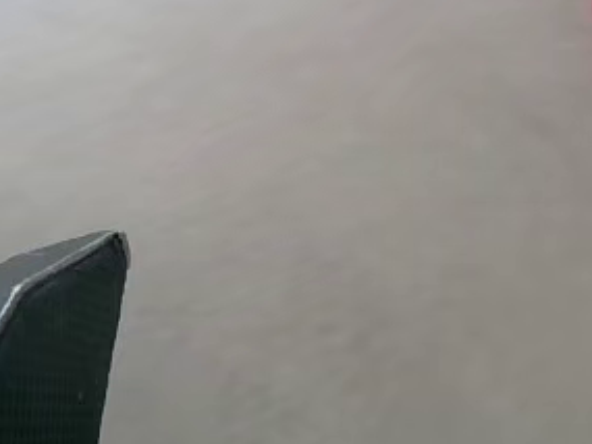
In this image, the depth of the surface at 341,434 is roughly 18.9 cm.
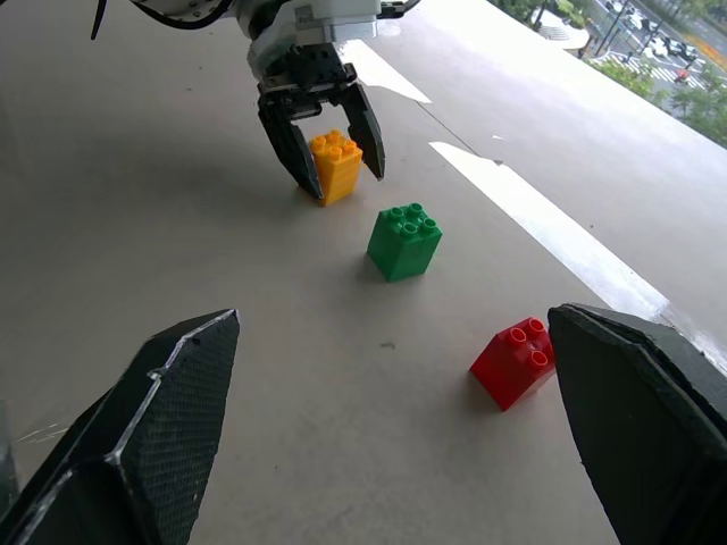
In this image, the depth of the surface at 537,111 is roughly 52.7 cm.
